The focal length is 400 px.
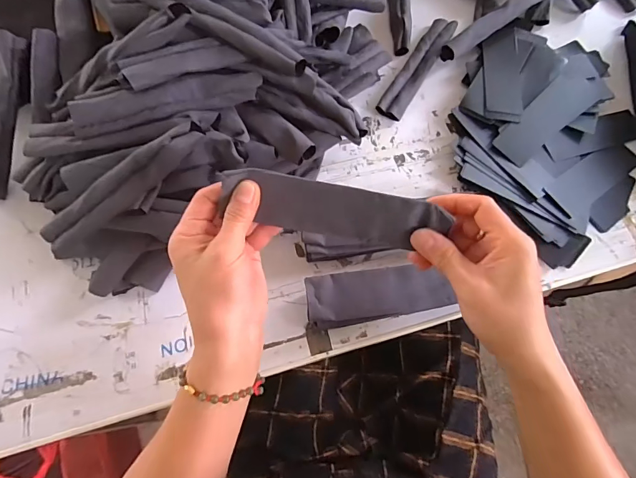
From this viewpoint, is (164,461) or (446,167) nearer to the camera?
(164,461)

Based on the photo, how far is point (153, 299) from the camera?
426 mm

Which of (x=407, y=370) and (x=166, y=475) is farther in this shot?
(x=407, y=370)

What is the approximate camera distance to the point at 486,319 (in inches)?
11.33

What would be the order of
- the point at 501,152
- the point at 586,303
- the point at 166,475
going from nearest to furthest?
the point at 166,475
the point at 501,152
the point at 586,303

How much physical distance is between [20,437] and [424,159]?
491 millimetres

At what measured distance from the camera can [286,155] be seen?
42.4 cm

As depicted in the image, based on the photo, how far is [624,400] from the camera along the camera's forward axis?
1.093 meters

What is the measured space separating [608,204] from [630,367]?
0.960 m

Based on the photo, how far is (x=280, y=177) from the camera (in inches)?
12.31

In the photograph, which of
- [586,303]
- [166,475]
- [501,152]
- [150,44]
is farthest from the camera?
[586,303]

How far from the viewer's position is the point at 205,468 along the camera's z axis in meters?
0.324

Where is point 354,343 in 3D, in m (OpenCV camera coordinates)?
(0.038, 0.103, 0.410)

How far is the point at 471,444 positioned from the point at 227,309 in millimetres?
372

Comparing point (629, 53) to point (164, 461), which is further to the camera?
point (629, 53)

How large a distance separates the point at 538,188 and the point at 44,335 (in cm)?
54.5

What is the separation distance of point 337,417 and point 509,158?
0.391m

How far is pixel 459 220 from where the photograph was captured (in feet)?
1.039

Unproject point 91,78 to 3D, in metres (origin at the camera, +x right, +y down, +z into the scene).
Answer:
(-0.235, -0.168, 0.413)

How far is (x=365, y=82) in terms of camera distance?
1.516ft

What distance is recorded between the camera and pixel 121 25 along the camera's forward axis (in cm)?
42.1

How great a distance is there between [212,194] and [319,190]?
0.085 meters

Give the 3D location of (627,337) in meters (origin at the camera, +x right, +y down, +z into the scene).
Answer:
(0.920, 0.288, 1.162)
